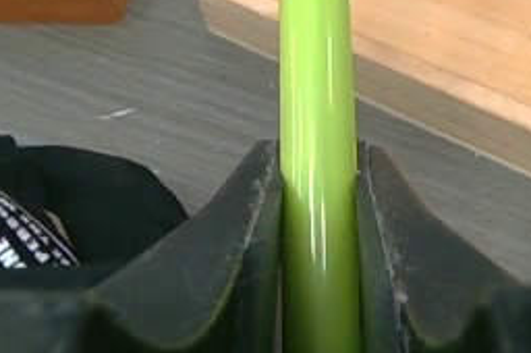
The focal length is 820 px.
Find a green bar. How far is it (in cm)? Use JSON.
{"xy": [322, 281], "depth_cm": 11.2}
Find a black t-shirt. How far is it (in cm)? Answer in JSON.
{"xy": [25, 219], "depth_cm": 28.7}
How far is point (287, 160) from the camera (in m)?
0.124
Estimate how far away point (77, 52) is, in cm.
62.6
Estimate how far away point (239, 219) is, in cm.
10.5
